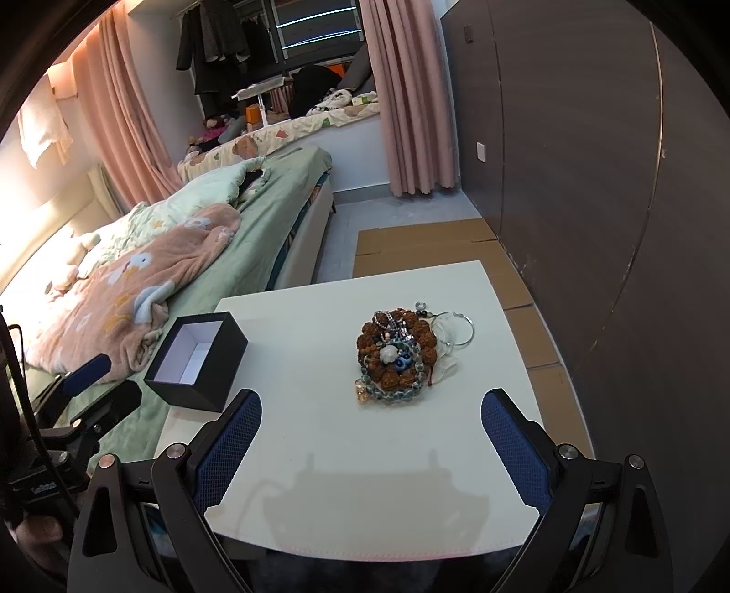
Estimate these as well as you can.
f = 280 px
[request] What distance is there between the surface at [421, 373] and the surface at [368, 75] in cm? Just the number.
[reply] 189.5
[request] What distance is there between the surface at [224, 455] and the surface at [164, 252] in cm? Just the number.
[reply] 68.6
[request] What distance is there between the surface at [240, 191] and the surface at [290, 125] in cm? Just the number.
[reply] 88.2
[request] Give me the depth of the surface at [407, 516]. Report lengths in cm. Just the number.
[reply] 18.3
[request] Need depth of the surface at [224, 455] from the camera. Report lengths in cm. Just the number.
[reply] 7.3
[request] How far from the camera would you say the surface at [368, 75] is in cm? Just the number.
[reply] 131.2
[request] How far off is the surface at [240, 191] from whoever took this picture in cm? Just the number.
[reply] 86.2
[request] Say the depth of the surface at [164, 252]. Report lengths in cm. Just the number.
[reply] 54.4
